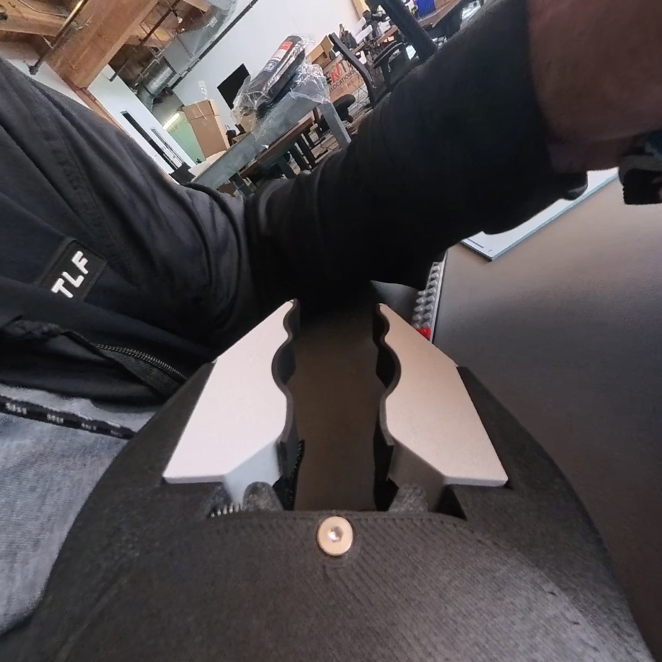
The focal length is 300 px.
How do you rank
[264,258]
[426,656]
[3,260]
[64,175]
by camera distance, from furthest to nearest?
[264,258] > [64,175] > [3,260] > [426,656]

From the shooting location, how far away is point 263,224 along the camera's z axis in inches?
10.38

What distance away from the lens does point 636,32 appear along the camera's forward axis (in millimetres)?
81

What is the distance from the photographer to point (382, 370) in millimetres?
109

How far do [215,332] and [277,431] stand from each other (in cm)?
23.7

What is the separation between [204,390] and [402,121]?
15.3 cm

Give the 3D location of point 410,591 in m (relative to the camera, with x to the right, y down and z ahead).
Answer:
(0.012, 0.039, 0.044)

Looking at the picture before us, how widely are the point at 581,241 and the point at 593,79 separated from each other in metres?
0.115

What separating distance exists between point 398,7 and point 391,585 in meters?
1.408

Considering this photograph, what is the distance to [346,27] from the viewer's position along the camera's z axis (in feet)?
15.955

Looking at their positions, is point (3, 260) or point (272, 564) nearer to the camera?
point (272, 564)

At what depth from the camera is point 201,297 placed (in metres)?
0.261

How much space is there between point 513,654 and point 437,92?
0.573 ft

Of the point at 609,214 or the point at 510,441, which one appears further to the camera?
the point at 609,214

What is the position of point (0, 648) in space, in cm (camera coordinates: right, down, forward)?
(-15.4, 14.7, 14.0)

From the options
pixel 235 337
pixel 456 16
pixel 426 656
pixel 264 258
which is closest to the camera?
pixel 426 656

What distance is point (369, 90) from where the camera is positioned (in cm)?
250.8

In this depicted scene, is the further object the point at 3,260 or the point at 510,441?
the point at 3,260

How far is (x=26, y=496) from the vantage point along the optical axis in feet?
0.522

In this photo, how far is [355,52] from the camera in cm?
328.9

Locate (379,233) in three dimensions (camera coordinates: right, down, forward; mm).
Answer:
(31, -64, 197)

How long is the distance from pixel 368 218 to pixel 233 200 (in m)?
0.164

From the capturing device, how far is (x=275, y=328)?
0.366 feet
